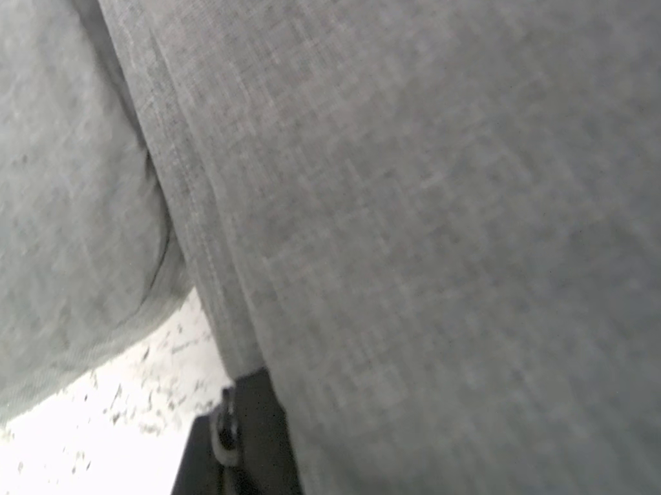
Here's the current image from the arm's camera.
### I'd like the distance from the camera to the spot at (169, 193). Answer in centimeters.
roughly 9 centimeters

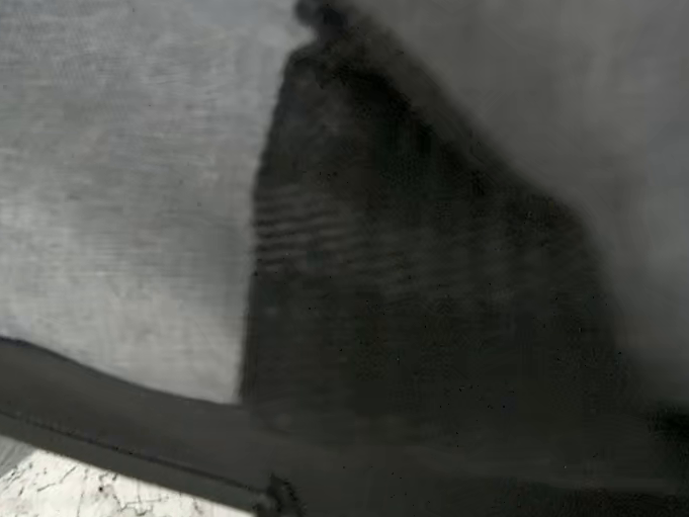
### I'd like the distance from the camera to the spot at (86, 281). Answer in centimeters.
roughly 10 centimeters

